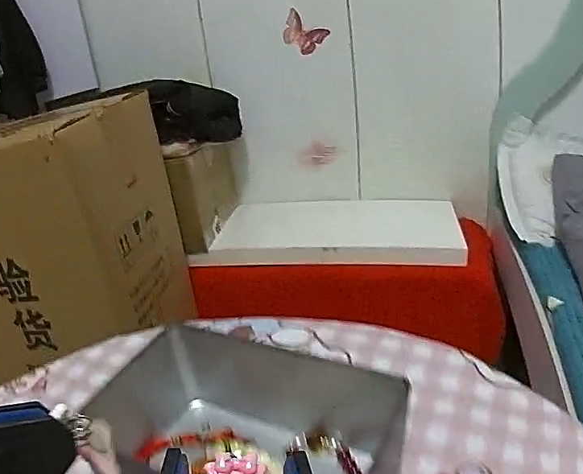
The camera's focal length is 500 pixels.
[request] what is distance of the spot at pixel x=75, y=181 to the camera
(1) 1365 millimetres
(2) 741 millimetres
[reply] 2
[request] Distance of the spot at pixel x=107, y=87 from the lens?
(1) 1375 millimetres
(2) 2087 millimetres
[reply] 1
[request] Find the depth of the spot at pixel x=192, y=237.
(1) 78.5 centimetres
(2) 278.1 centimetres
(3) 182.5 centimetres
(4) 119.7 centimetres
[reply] 4
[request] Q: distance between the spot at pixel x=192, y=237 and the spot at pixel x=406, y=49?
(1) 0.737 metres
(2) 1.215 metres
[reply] 1
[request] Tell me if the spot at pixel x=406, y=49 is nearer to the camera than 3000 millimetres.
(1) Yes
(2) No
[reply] 1
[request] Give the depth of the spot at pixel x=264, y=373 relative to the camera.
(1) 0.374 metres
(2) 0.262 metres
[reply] 2
